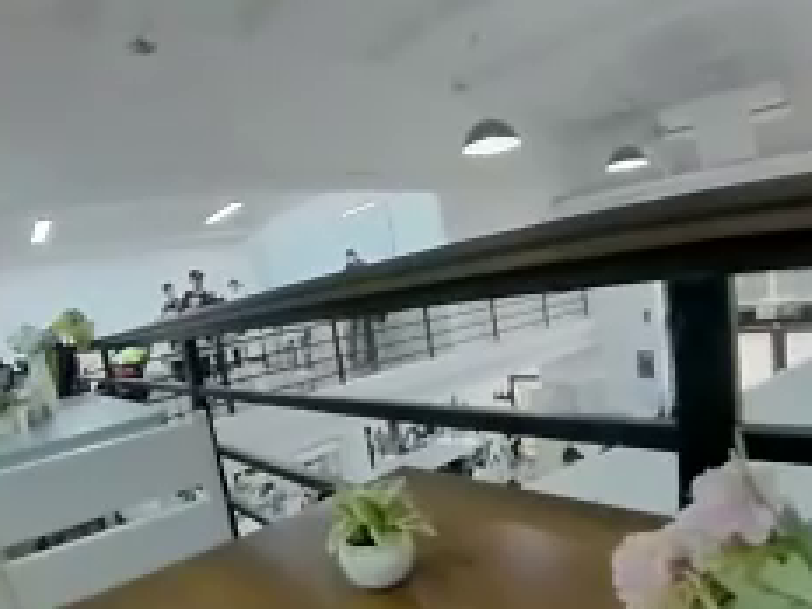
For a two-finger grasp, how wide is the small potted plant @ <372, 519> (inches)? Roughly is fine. That'd be about 3 inches.
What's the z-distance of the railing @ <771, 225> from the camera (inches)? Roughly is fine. Roughly 14 inches.
